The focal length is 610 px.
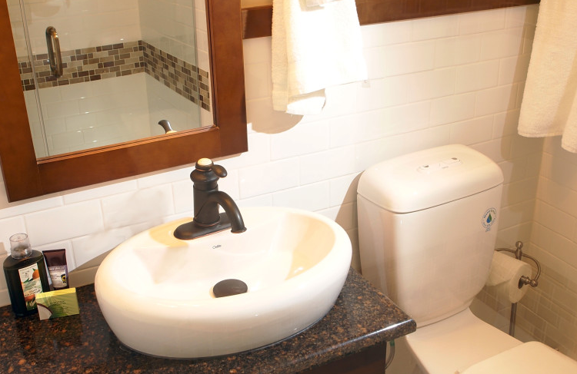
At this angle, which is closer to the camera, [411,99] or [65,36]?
[65,36]

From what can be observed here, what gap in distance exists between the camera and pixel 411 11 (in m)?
1.65

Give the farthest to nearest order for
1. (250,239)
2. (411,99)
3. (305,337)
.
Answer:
(411,99) > (250,239) > (305,337)

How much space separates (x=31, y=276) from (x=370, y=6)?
105 cm

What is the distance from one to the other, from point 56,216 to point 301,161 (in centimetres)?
64

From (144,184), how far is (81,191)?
0.15 meters

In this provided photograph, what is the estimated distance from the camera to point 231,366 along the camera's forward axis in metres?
1.16

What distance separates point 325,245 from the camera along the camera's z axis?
1383 mm

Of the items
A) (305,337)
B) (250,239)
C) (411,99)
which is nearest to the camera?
(305,337)

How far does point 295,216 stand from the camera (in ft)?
4.87

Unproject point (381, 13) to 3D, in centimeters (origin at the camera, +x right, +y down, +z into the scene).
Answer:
(24, -46, 161)

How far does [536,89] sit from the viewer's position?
181 centimetres

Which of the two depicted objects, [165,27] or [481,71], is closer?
[165,27]

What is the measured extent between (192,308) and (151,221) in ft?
1.49

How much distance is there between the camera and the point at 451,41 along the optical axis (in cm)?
177

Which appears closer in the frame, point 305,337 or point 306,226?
point 305,337

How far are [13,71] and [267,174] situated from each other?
0.67 metres

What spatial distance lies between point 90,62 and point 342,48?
0.58 meters

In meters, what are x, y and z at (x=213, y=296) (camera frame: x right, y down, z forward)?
(-0.17, 0.25, 1.37)

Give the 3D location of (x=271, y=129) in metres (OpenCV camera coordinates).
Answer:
(-0.04, -0.15, 1.57)

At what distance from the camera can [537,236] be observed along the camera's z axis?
2.18 metres

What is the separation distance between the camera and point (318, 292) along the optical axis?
3.90 feet

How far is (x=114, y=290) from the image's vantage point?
3.78 feet
